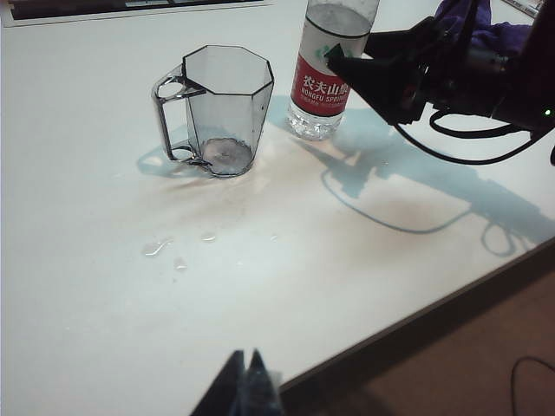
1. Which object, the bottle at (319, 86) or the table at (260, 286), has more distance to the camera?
the bottle
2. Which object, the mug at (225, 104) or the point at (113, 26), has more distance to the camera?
the point at (113, 26)
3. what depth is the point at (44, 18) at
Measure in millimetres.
approximately 541 mm
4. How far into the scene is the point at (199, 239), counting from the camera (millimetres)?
approximately 351 mm
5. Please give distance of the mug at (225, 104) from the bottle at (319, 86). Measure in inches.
approximately 4.8 in
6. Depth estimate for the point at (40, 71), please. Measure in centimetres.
approximately 46.8 cm
